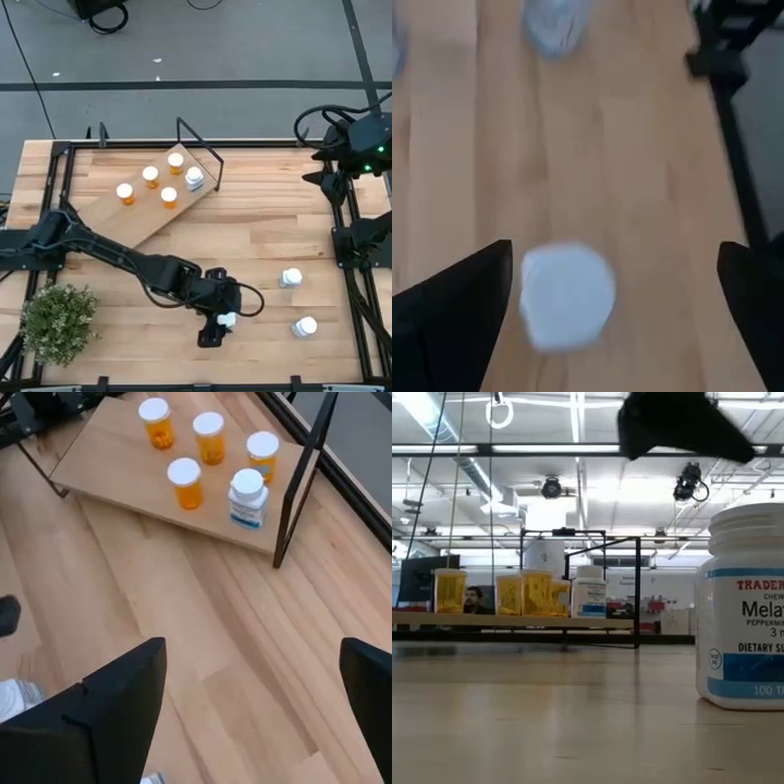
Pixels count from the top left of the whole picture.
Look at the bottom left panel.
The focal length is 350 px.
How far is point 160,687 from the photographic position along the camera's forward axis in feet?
0.328

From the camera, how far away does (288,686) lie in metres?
0.471

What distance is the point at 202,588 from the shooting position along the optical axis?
0.541 metres

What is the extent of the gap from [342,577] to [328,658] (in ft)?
0.410

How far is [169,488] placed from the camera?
0.564 meters

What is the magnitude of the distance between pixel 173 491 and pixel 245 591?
0.635 feet

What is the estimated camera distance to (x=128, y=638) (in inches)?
20.79

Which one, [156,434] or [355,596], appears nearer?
[355,596]

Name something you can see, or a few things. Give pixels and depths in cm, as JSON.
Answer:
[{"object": "shelf", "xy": [119, 457], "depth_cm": 60.1}, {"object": "white bottle", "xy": [248, 499], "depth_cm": 45.2}]

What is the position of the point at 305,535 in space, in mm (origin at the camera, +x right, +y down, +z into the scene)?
(174, -82, 549)

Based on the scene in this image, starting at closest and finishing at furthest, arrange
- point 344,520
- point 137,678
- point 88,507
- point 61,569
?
point 137,678 → point 344,520 → point 61,569 → point 88,507

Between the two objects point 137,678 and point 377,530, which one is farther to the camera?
point 377,530

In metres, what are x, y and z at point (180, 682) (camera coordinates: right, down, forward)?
(-0.021, 0.131, 0.494)

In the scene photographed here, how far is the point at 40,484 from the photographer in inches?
26.04

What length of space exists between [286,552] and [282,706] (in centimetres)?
22.9

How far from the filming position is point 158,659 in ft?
0.311

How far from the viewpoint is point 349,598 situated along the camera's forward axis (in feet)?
1.649

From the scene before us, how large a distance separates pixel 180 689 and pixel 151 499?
0.292m
